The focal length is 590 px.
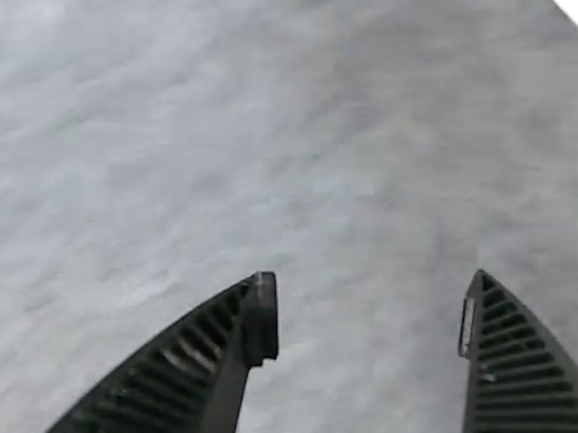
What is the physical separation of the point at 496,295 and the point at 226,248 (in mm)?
101

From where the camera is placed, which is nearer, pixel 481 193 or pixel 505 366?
pixel 505 366

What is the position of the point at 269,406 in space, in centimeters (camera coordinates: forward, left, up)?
(20.7, 0.7, -6.6)

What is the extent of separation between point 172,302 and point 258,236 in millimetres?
38

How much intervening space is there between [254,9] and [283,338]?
110 millimetres

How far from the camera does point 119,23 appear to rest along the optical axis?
190 millimetres

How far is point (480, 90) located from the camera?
19.0 cm

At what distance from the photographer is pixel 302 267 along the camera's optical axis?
0.200 m

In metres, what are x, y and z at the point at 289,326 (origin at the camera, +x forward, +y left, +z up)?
(0.203, 0.000, -0.038)

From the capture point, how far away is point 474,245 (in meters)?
0.197

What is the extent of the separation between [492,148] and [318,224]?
2.47 inches

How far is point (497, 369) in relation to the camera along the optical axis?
98 millimetres

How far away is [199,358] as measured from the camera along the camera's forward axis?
103 mm

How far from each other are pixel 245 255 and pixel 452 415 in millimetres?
90

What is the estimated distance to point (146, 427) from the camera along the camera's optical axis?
8.8 cm

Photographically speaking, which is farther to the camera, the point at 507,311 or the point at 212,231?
the point at 212,231

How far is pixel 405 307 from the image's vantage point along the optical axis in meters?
0.201

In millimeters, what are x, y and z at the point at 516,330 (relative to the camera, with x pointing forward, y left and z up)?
(107, -41, -21)

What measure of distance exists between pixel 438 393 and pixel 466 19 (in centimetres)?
12.6

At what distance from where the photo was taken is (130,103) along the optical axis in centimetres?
19.3
